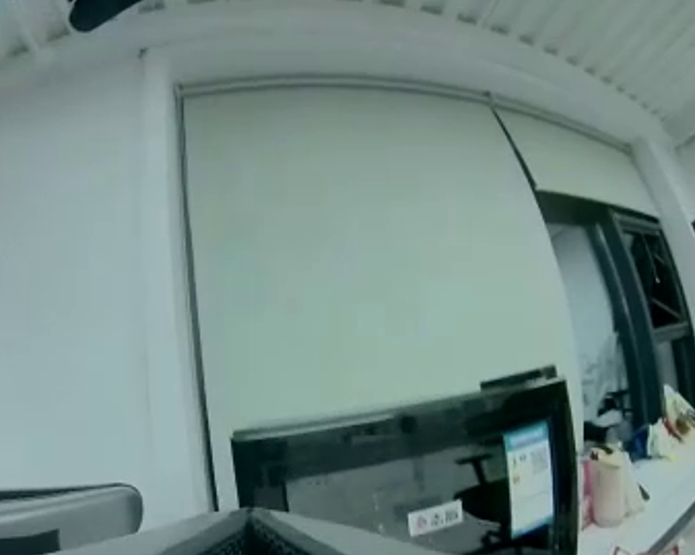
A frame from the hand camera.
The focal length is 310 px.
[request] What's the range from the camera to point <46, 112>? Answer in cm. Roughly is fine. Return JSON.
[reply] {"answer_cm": 104}
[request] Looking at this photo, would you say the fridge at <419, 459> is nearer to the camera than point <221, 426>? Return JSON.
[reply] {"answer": true}
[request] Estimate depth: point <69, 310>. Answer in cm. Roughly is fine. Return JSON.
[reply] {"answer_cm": 75}
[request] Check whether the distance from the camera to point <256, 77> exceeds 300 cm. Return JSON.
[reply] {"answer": false}
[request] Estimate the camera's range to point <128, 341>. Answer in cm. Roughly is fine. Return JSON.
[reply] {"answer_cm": 78}
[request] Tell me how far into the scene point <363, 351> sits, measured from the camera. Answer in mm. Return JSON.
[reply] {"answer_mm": 1128}
